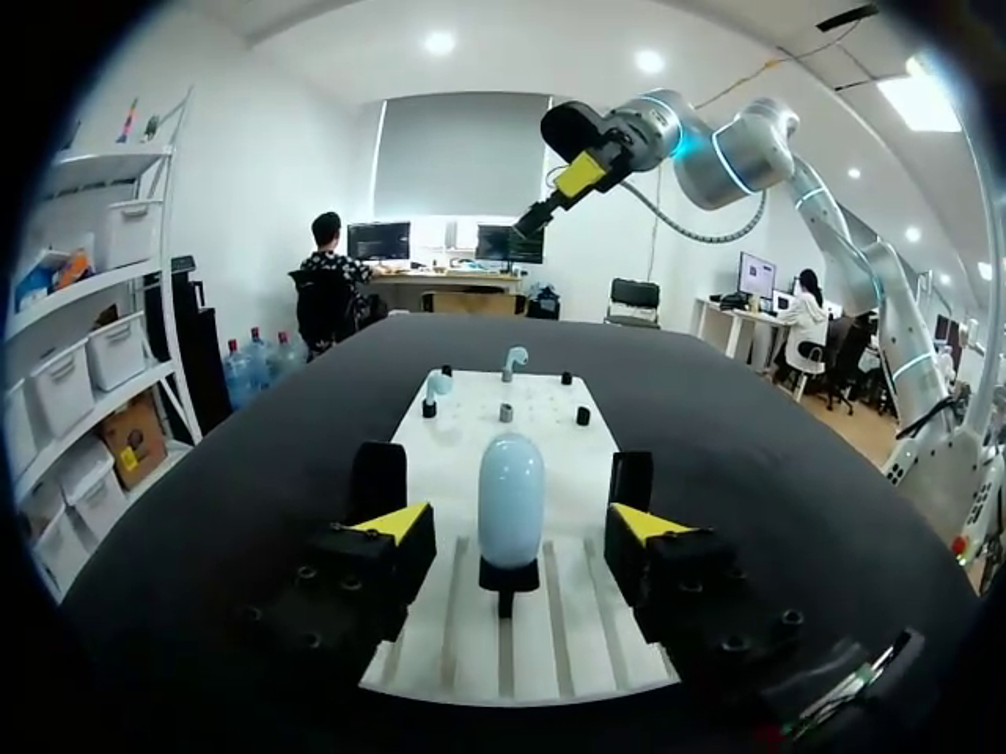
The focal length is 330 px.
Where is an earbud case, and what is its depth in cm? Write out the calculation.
Position in the image: (511, 500)
Edges: (478, 501), (544, 501)
Size in pixels = 544 - 478 = 66 px
Actual size ≈ 2.2 cm
Depth = focal length · actual size / size in pixels = 330 · 2.2 / 66 = 11.0 cm
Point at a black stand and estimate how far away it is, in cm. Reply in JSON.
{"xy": [506, 577], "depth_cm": 10.0}
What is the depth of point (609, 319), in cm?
195.0
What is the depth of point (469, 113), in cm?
218.9
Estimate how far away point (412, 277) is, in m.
2.136
